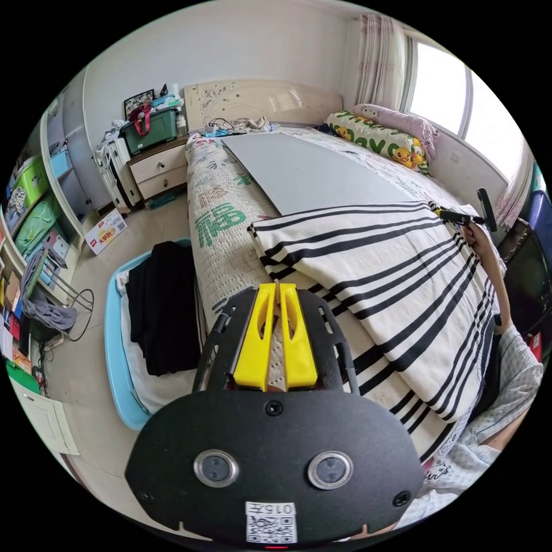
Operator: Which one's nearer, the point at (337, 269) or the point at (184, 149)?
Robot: The point at (337, 269)
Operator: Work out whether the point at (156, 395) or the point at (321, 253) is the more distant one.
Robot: The point at (156, 395)
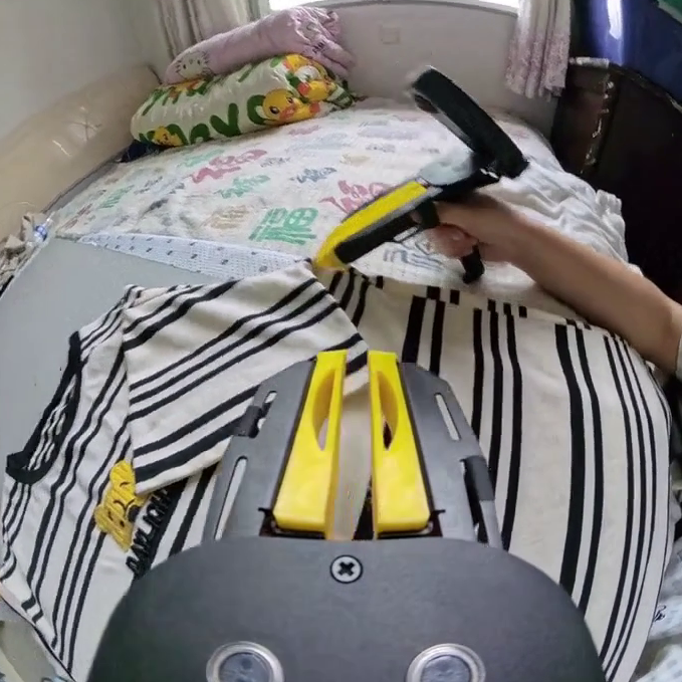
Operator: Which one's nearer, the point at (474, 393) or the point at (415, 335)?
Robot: The point at (474, 393)
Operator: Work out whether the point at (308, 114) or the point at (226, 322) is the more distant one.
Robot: The point at (308, 114)
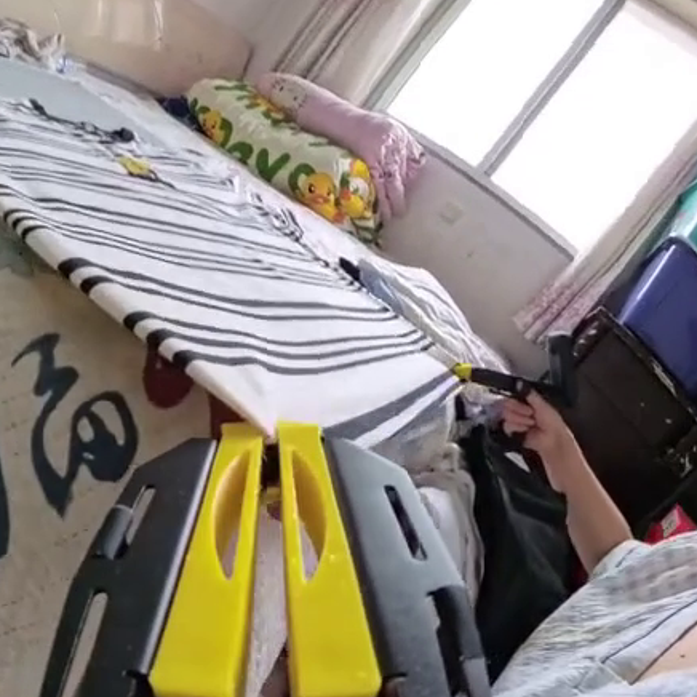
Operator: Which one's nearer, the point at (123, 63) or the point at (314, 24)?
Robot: The point at (123, 63)
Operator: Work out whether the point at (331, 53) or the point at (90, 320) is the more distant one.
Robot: The point at (331, 53)
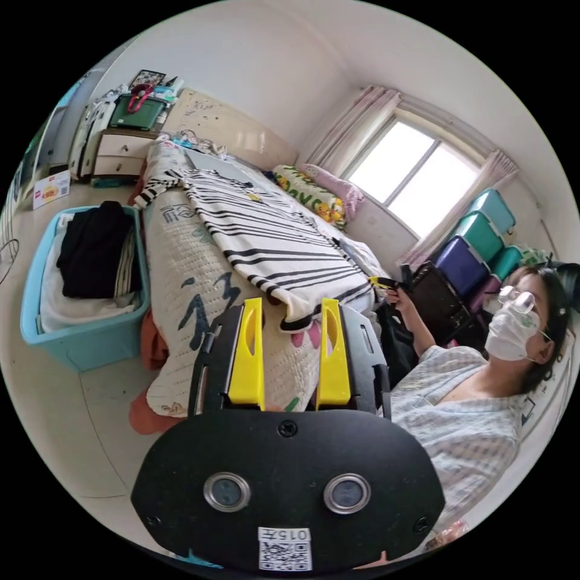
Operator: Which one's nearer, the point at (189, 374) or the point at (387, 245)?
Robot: The point at (189, 374)
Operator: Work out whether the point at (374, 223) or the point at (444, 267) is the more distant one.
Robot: The point at (374, 223)
